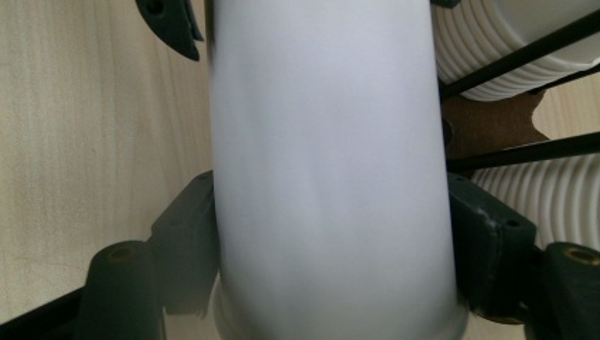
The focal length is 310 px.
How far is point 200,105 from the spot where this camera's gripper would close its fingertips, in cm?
7.6

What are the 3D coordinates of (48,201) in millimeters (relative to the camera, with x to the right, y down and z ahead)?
(-107, 14, 130)

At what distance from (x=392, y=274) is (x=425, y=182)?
0.069 ft

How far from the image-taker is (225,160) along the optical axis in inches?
2.76

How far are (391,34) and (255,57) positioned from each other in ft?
0.092

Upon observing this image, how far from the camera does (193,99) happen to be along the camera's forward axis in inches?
5.76

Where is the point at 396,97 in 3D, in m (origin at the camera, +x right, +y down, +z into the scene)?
(0.020, -0.015, 0.064)

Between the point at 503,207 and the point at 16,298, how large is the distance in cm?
17.4

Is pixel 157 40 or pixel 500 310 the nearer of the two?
pixel 500 310

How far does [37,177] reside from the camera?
0.130 meters

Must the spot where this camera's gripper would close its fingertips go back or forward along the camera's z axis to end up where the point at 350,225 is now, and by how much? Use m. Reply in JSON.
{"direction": "back", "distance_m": 0.050}

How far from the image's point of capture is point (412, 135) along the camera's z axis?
66 millimetres

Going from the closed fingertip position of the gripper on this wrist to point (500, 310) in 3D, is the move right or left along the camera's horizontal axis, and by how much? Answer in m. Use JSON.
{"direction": "right", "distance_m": 0.037}

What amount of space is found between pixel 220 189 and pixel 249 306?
2.8 cm

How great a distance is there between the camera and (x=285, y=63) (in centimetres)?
6.1

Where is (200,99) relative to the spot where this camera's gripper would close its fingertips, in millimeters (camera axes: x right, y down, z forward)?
(-56, -40, 35)

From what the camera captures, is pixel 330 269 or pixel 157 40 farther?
pixel 157 40

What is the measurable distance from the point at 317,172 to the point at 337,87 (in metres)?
0.017

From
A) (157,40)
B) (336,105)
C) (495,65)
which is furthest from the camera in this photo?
(157,40)

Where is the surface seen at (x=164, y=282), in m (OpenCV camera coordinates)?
(-0.029, 0.024, 0.066)

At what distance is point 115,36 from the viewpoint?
5.57 inches

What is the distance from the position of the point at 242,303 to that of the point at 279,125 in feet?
0.139

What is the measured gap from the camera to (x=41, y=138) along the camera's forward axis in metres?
0.132

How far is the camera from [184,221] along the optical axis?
0.068 metres

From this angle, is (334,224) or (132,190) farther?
(132,190)

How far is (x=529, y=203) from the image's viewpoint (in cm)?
12.3

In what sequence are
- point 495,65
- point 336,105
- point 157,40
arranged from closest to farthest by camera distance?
point 336,105, point 495,65, point 157,40
